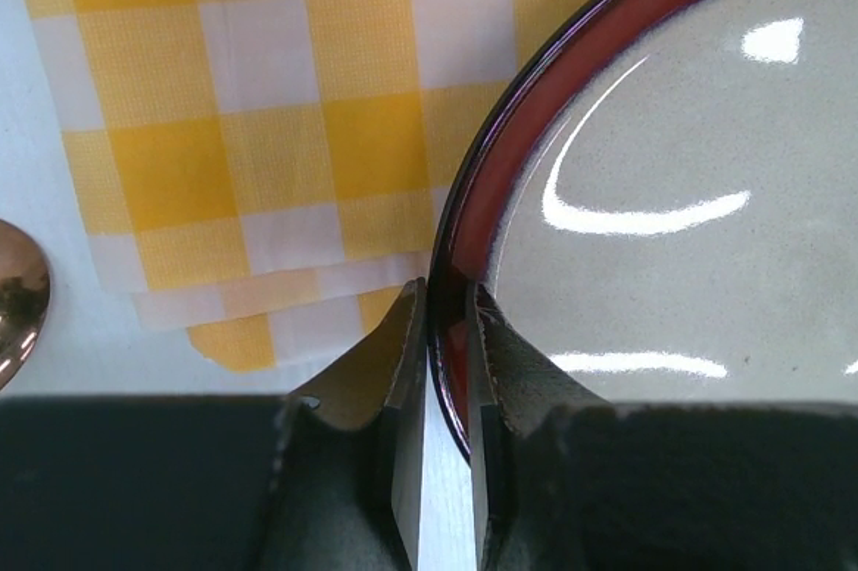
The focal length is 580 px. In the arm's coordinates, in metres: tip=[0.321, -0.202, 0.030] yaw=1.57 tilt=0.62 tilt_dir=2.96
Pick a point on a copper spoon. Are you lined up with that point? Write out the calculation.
Copper spoon: at (13, 268)
Where the gripper would land if lowered vertically: (424, 285)
Offset right in the image ~ -0.107 m
Offset up in the image ~ 0.008 m
Image right, in the arm's axes = (cos(yaw), sin(yaw)) = (cos(1.57), sin(1.57)) = (0.001, 1.000)
Image up, in the arm's axes = (-sin(yaw), cos(yaw)) = (-1.000, 0.001)
Move = offset right * image right + offset up * image up = -0.107 * (0.001, 1.000) + 0.008 * (-1.000, 0.001) = (-0.008, -0.107) m
Target = tip + move = (0.321, -0.202) + (-0.008, -0.107) = (0.313, -0.309) m
Distance to move = sqrt((-0.008)**2 + (-0.107)**2) = 0.107 m
Lined up (within 0.02 m)? 0.107 >= 0.02, so no
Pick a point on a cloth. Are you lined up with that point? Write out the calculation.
Cloth: at (281, 47)
Where the gripper would land if lowered vertically: (424, 285)
Offset right in the image ~ -0.034 m
Offset up in the image ~ 0.063 m
Image right, in the arm's axes = (cos(yaw), sin(yaw)) = (cos(1.57), sin(1.57)) = (0.001, 1.000)
Image up, in the arm's axes = (-sin(yaw), cos(yaw)) = (-1.000, 0.001)
Move = offset right * image right + offset up * image up = -0.034 * (0.001, 1.000) + 0.063 * (-1.000, 0.001) = (-0.063, -0.034) m
Target = tip + move = (0.321, -0.202) + (-0.063, -0.034) = (0.258, -0.236) m
Distance to move = sqrt((-0.063)**2 + (-0.034)**2) = 0.072 m
Lined up (within 0.02 m)? 0.072 >= 0.02, so no
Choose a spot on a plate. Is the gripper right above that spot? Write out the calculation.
Plate: at (683, 206)
Where the gripper would land if lowered vertically: (424, 285)
Offset right in the image ~ 0.065 m
Offset up in the image ~ 0.024 m
Image right, in the arm's axes = (cos(yaw), sin(yaw)) = (cos(1.57), sin(1.57)) = (0.001, 1.000)
Image up, in the arm's axes = (-sin(yaw), cos(yaw)) = (-1.000, 0.001)
Move = offset right * image right + offset up * image up = 0.065 * (0.001, 1.000) + 0.024 * (-1.000, 0.001) = (-0.024, 0.065) m
Target = tip + move = (0.321, -0.202) + (-0.024, 0.065) = (0.297, -0.137) m
Distance to move = sqrt((-0.024)**2 + 0.065**2) = 0.069 m
Lined up (within 0.02 m)? 0.069 >= 0.02, so no
